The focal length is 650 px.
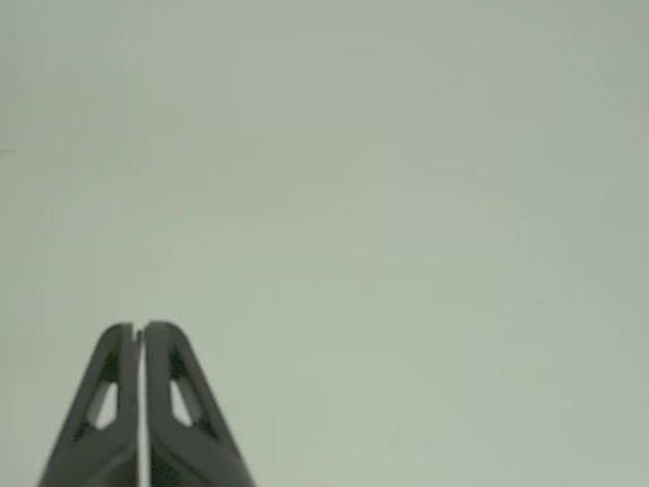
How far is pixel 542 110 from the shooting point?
2.153 feet

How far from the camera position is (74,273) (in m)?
0.604

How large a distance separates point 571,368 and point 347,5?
47.1 cm

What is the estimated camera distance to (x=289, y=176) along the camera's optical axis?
62.2 centimetres

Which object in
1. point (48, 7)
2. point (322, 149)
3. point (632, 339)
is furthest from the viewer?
point (632, 339)

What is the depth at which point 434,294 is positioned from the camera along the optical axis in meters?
0.715

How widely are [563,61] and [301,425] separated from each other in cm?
44.0

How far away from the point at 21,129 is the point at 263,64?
0.219 m

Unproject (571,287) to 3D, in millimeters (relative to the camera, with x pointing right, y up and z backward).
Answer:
(240, -47, -747)

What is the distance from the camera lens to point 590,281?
0.749 metres

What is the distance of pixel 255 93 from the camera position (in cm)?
58.0

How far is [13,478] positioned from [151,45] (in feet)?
1.729

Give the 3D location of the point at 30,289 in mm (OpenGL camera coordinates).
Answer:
(-289, -45, -599)

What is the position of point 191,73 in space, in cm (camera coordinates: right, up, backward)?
(-11.3, 14.8, -55.8)

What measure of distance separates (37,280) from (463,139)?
422 millimetres

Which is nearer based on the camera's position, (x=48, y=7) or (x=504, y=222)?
(x=48, y=7)

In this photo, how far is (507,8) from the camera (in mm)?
609

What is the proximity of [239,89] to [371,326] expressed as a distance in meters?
0.289

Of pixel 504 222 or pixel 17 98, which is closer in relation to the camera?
pixel 17 98

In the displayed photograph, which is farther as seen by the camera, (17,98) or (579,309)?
(579,309)

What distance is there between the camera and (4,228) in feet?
1.859

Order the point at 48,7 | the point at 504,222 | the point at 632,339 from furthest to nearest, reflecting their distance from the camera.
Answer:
the point at 632,339, the point at 504,222, the point at 48,7

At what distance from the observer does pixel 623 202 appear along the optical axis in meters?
0.716
